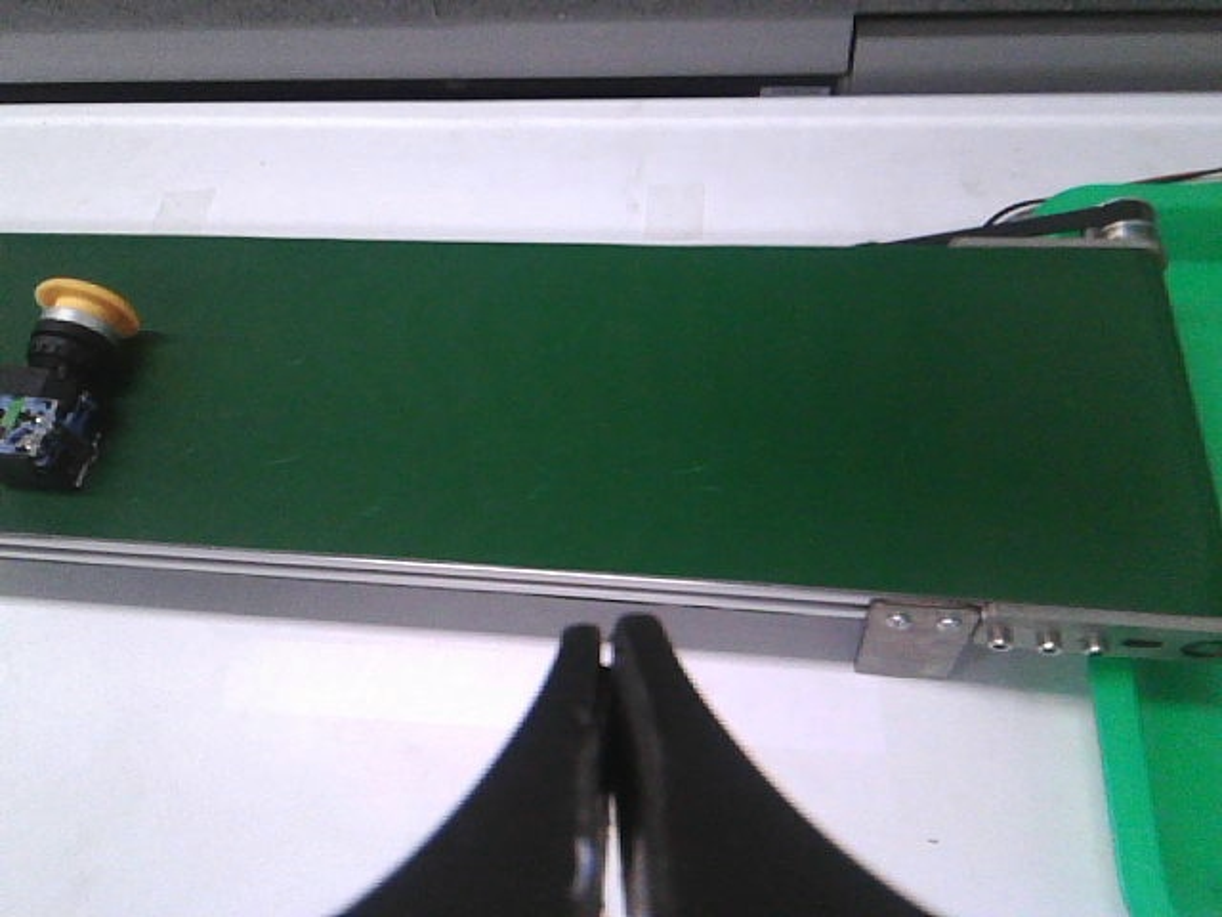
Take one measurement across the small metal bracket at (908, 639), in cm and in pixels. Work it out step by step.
True size ≈ 3.4 cm
Edges: (864, 638), (971, 641)
Apparent size = √((971 - 864)² + (641 - 638)²) = 107 px
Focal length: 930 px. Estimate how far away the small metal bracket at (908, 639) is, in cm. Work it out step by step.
Depth = focal length · true size / apparent size = 930 · 3.4 / 107 = 29.6 cm
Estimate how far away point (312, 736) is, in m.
0.367
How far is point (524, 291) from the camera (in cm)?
37.9
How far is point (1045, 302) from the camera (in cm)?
34.9
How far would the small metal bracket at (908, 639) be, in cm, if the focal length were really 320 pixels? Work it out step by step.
Depth = focal length · true size / apparent size = 320 · 3.4 / 107 = 10.2 cm
